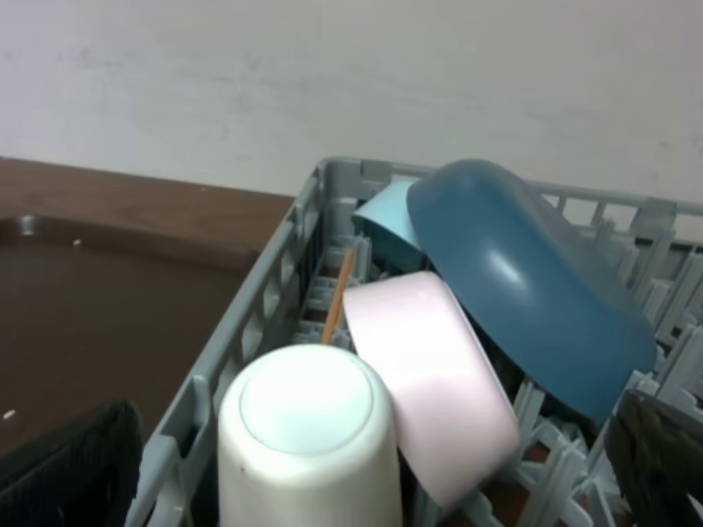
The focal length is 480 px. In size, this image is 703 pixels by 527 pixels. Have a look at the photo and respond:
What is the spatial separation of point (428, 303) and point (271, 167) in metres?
0.435

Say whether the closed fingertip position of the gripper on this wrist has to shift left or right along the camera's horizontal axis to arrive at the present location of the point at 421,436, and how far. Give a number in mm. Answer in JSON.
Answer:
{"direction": "right", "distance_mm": 25}

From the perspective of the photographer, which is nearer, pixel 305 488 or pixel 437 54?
pixel 305 488

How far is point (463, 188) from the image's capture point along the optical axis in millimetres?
283

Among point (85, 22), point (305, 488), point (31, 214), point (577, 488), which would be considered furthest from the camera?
point (85, 22)

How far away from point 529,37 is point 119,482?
0.555 metres

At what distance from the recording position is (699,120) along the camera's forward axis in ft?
1.702

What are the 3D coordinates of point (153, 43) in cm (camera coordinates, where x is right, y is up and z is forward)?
(-23.3, 25.9, 56.2)

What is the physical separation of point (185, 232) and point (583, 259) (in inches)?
15.84

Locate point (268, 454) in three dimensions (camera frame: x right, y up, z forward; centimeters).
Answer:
(-2.5, -5.7, 14.3)

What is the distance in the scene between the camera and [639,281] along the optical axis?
0.464m

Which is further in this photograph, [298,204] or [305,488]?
[298,204]

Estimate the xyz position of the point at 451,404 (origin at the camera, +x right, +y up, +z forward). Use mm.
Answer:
(42, -59, 196)

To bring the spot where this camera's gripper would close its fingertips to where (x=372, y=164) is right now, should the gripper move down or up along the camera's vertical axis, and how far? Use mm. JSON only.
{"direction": "up", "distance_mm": 133}

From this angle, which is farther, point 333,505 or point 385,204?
point 385,204

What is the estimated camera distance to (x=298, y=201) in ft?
1.221

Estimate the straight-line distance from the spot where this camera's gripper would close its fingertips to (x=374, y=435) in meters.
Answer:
0.064

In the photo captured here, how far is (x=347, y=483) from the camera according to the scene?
0.480 ft

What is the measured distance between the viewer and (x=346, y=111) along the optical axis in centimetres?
56.9

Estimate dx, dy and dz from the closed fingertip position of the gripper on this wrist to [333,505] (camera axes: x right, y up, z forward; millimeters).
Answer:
(-9, -40, 51)

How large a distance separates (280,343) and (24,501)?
9.93 inches

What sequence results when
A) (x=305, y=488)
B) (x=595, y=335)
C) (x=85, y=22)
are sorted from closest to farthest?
(x=305, y=488)
(x=595, y=335)
(x=85, y=22)

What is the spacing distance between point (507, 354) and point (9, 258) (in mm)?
445

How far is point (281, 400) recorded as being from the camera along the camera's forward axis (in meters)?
0.159

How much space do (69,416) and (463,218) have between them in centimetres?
26.7

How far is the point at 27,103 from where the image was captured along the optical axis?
2.037 feet

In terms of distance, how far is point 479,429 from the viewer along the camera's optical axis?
0.198m
